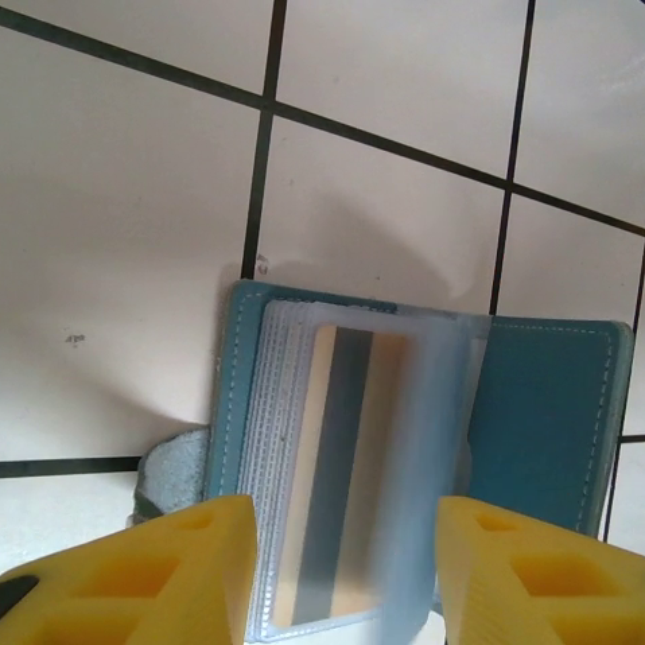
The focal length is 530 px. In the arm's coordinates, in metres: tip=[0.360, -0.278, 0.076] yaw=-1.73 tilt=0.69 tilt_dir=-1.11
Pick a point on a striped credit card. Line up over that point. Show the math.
Striped credit card: pixel (338, 470)
Where the gripper would land: (245, 454)
Offset right in the image ≈ 0.018 m
Offset up in the image ≈ -0.003 m
Image right, in the arm's axes = (cos(yaw), sin(yaw)) = (cos(-1.73), sin(-1.73)) = (-0.159, -0.987)
Image up, in the arm's axes = (-sin(yaw), cos(yaw)) = (0.987, -0.159)
Move = offset right × image right + offset up × image up = 0.018 × (-0.159, -0.987) + (-0.003) × (0.987, -0.159) = (-0.006, -0.017) m
New position = tip + move = (0.360, -0.278) + (-0.006, -0.017) = (0.354, -0.295) m
Distance to move = √((-0.006)² + (-0.017)²) = 0.018 m
Lined up to begin with (within 0.02 m)? 0.018 < 0.02, so yes
